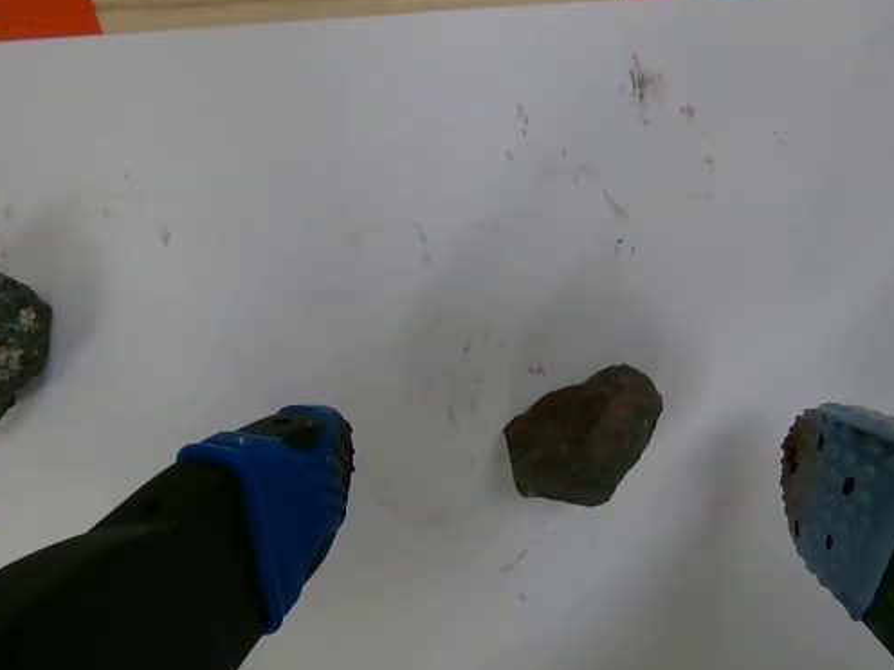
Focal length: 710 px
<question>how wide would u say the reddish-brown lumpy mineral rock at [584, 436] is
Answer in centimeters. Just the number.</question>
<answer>2.9</answer>
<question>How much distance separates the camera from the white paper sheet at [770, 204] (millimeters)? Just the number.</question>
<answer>120</answer>
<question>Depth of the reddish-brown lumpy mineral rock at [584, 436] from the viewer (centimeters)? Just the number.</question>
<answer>11.7</answer>
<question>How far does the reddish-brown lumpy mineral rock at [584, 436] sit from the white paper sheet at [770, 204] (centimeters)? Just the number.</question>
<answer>5.1</answer>
